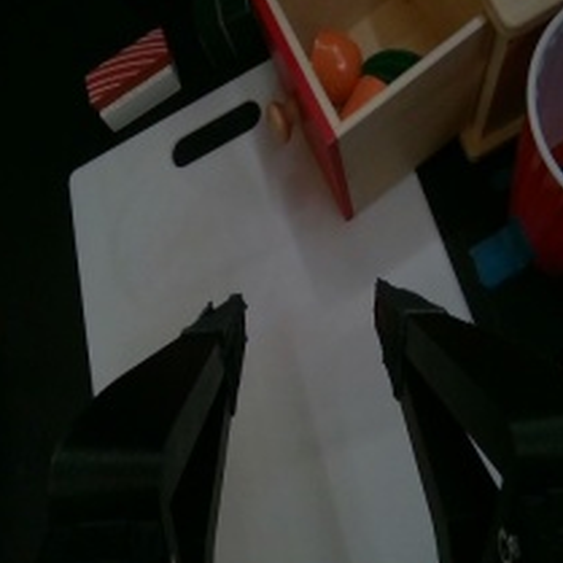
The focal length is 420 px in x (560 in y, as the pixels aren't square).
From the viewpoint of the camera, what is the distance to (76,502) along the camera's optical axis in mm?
72

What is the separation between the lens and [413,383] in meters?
0.12

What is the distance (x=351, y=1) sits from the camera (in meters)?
0.33

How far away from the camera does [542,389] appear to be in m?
0.08

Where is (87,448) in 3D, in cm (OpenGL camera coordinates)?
(-3.3, -2.2, -7.4)

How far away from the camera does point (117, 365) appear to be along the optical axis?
1.076ft

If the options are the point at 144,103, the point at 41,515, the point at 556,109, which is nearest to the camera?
the point at 556,109

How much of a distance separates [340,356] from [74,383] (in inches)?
8.12

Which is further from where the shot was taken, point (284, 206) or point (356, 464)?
point (284, 206)

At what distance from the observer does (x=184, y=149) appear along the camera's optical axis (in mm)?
365

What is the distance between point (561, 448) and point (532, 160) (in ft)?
0.57

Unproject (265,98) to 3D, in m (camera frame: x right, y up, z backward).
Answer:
(-0.014, 0.118, -0.359)

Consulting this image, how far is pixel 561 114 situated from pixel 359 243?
0.14 m

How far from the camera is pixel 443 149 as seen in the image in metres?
0.32

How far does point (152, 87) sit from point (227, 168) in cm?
9.4

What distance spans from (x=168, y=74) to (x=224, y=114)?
2.29 inches

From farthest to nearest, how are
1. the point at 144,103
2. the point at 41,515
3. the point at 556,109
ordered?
the point at 144,103 → the point at 41,515 → the point at 556,109

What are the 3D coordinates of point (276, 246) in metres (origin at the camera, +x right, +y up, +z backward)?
(-0.004, 0.020, -0.323)

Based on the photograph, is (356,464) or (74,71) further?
(74,71)

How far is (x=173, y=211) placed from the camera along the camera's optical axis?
0.35 meters

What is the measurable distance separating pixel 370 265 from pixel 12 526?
29.5 cm

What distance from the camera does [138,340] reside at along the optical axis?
1.081 feet

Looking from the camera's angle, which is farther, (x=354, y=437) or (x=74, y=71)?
(x=74, y=71)
